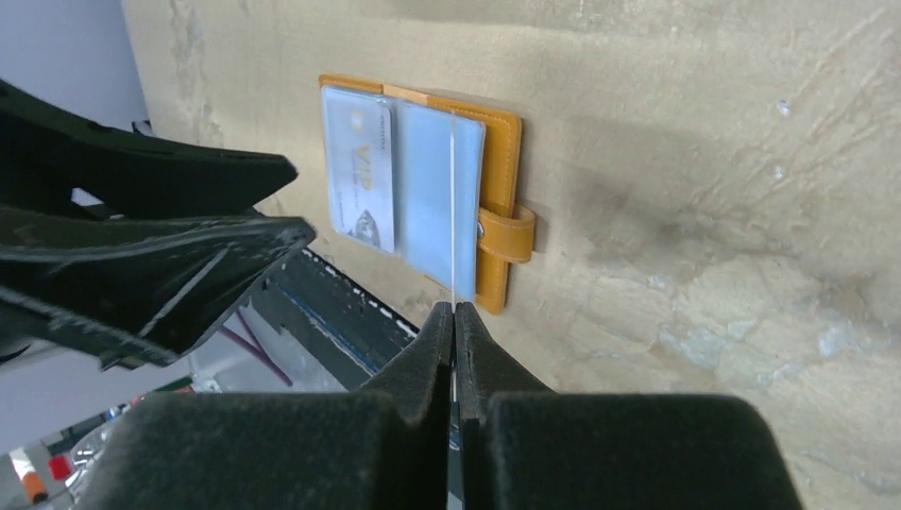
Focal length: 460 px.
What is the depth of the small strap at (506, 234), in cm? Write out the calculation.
True size ≈ 2.3 cm
Edges: (483, 234), (533, 234)
Size in pixels = 533 − 483 = 50 px
Distance from the camera = focal length × true size ÷ size in pixels = 460 × 2.3 ÷ 50 = 21.2 cm
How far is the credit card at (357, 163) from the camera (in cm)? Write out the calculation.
True size ≈ 9.1 cm
Edges: (356, 92), (360, 241)
Size in pixels = √((360 − 356)² + (241 − 92)²) = 149 px
Distance from the camera = focal length × true size ÷ size in pixels = 460 × 9.1 ÷ 149 = 28.1 cm
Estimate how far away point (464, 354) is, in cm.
9.8
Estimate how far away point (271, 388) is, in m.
0.559
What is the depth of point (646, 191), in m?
0.173
